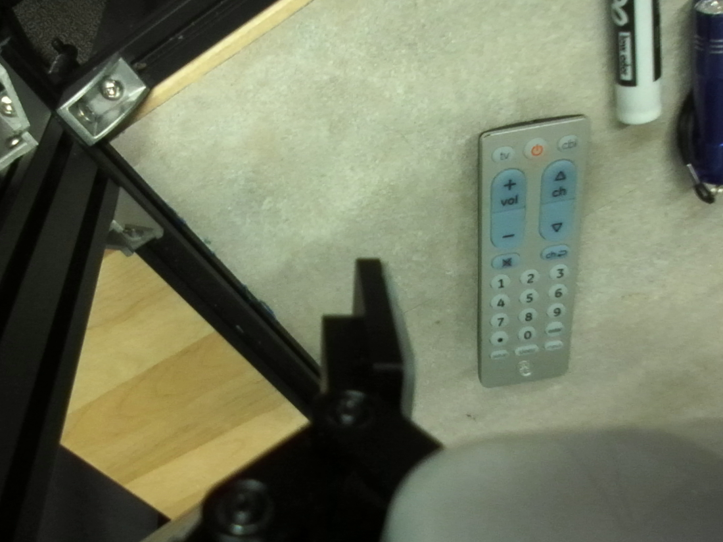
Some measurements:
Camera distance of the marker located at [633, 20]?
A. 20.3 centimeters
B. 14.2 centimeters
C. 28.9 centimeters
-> C. 28.9 centimeters
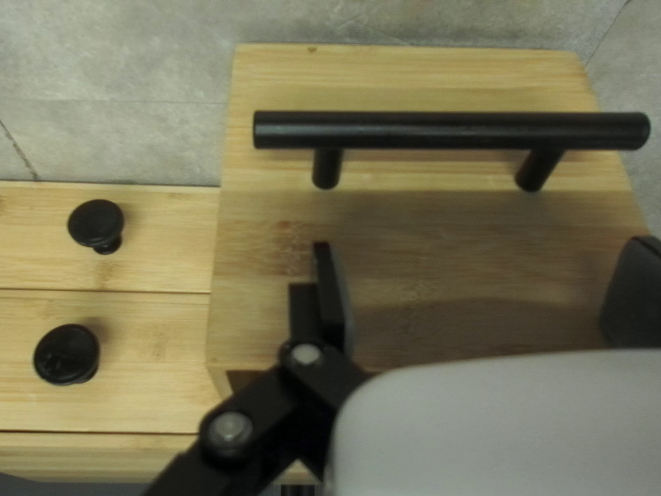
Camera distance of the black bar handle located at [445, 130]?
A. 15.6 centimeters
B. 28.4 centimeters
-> A. 15.6 centimeters
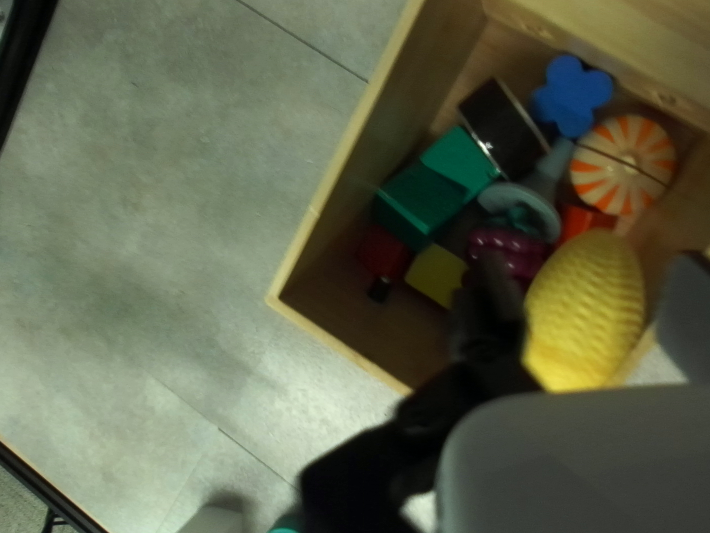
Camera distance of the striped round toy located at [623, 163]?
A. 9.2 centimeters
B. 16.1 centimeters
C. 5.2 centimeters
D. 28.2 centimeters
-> D. 28.2 centimeters
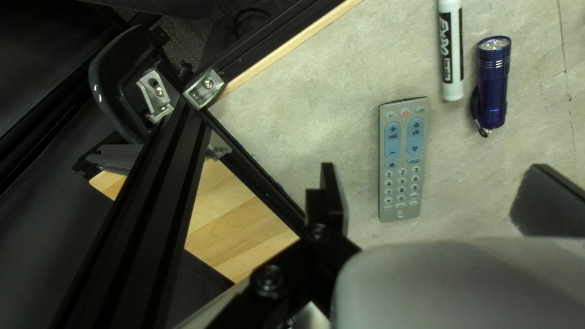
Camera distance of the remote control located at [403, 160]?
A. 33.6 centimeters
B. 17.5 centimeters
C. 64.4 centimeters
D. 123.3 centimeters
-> A. 33.6 centimeters
